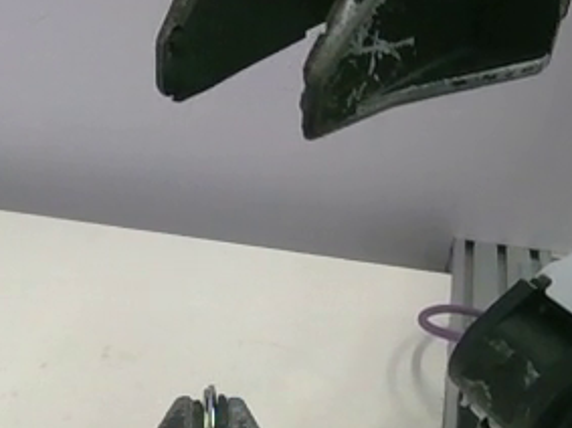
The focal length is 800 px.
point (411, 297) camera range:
27 in
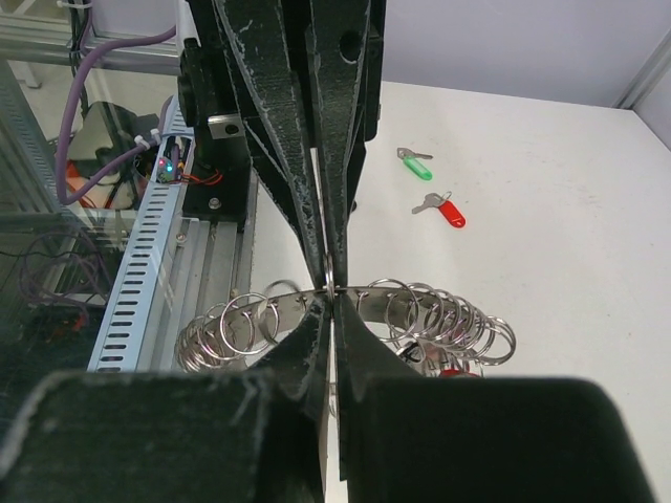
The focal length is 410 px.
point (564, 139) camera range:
27 in
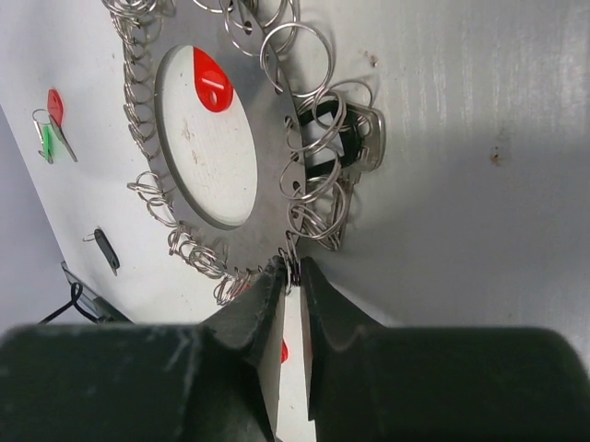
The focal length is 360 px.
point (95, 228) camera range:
15 in
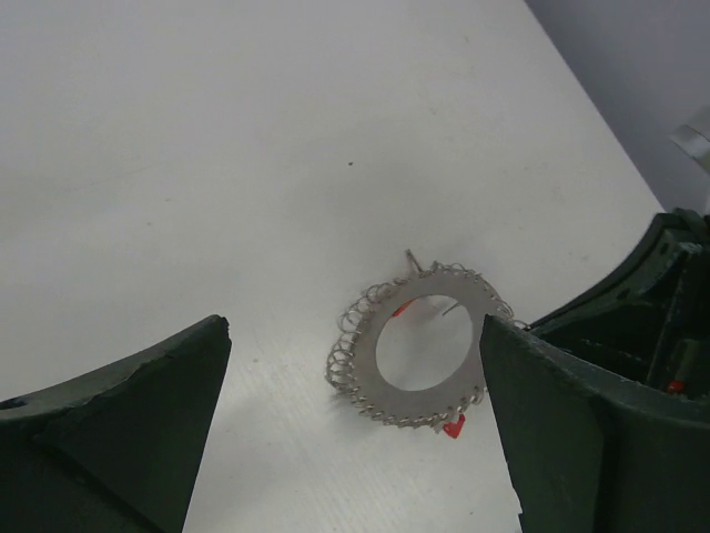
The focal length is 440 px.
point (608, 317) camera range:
10 in
